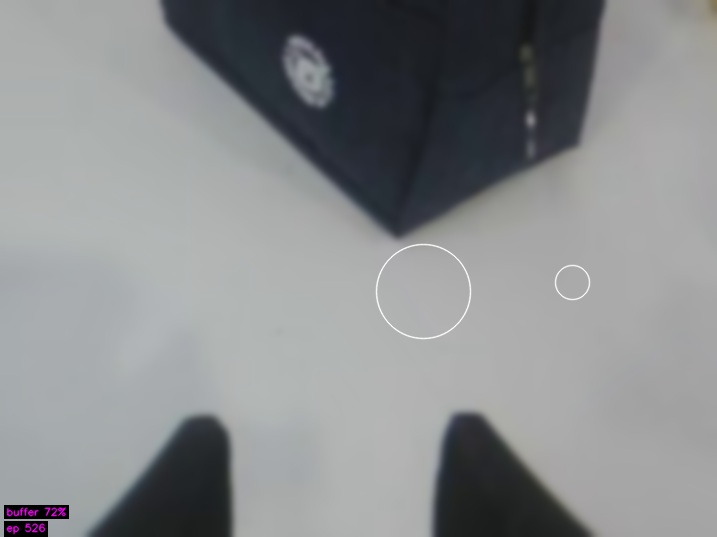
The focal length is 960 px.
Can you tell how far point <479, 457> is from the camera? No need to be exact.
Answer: About 11 cm
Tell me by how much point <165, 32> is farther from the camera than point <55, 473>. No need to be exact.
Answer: About 16 cm
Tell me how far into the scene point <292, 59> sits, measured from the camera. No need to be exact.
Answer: About 43 cm
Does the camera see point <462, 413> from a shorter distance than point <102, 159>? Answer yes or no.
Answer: Yes
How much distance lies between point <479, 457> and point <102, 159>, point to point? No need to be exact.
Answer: About 40 cm
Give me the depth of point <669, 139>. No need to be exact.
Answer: About 49 cm
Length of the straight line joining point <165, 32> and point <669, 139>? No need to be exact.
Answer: About 27 cm
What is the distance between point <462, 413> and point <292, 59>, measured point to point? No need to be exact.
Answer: About 17 cm
